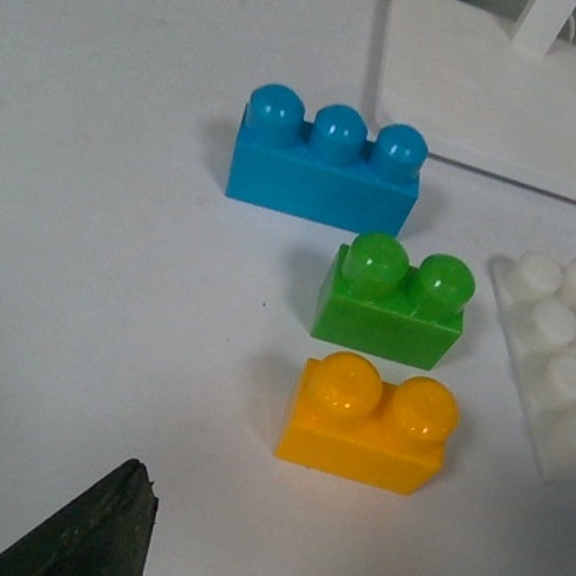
Prompt: How far ahead, along the approach direction, is the green block at pixel (391, 309) from the gripper fingers? No need to be exact. Use a full sentence.
Response: Only counting the approach direction, the green block at pixel (391, 309) is forward of the fingertip plane by 177 mm.

Prompt: What direction, left or right, puts the gripper in line with the blue block at pixel (318, 170)? Use a full sentence.
Response: Compared with the jaws, the blue block at pixel (318, 170) is off to the left.

Prompt: What is the depth value of the yellow block at pixel (356, 427)? No need to be exact. Use a full sentence.
Response: The yellow block at pixel (356, 427) appears at a camera distance of 241 mm.

Prompt: Tool tip moves 130 mm along its heading. Still short of the blue block at pixel (318, 170) afterwards? (Y/N)
Response: Y.

Prompt: Could you work out how far sideways the hand must move to line up with the yellow block at pixel (356, 427)? No need to be exact. Use a full sentence.
Response: With respect to the gripper tips, the lateral displacement of the yellow block at pixel (356, 427) is 6 mm left.

